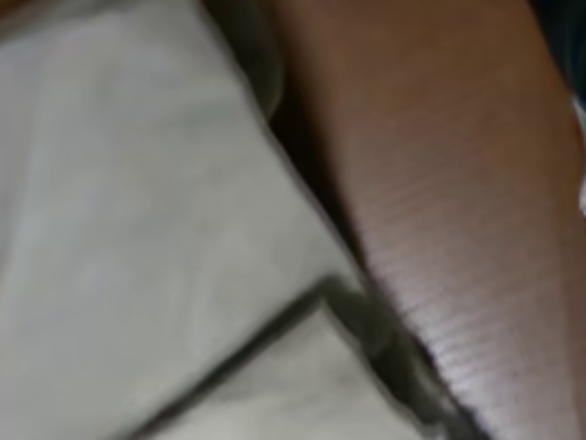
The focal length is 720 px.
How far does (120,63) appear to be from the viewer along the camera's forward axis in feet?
0.646

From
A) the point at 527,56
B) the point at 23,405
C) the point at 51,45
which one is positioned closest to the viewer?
the point at 527,56

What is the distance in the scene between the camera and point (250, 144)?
19.6cm

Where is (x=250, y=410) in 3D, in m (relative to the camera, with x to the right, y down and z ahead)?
(-0.012, 0.058, 0.216)

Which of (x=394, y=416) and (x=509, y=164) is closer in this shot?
(x=509, y=164)

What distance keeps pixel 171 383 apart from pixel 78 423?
35mm

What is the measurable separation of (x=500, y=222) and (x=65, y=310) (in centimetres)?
12.9

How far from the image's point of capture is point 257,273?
20.5 centimetres

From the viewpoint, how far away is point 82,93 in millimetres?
201

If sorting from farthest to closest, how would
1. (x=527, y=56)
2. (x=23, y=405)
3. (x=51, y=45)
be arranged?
(x=23, y=405) → (x=51, y=45) → (x=527, y=56)

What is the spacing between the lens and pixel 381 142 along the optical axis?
0.190 m

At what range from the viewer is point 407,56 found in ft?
0.602

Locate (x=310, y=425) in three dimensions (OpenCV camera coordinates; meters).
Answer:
(0.006, 0.062, 0.214)

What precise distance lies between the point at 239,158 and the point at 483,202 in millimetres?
66

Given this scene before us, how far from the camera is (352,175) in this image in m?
0.193

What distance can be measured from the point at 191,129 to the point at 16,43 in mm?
51

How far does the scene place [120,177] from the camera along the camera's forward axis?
20.5cm

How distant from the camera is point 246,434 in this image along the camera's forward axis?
0.716 feet

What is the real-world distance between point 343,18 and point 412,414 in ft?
0.369

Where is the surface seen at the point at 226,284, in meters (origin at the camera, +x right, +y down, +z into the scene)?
(-0.018, 0.019, 0.207)

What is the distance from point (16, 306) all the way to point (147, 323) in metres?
0.040
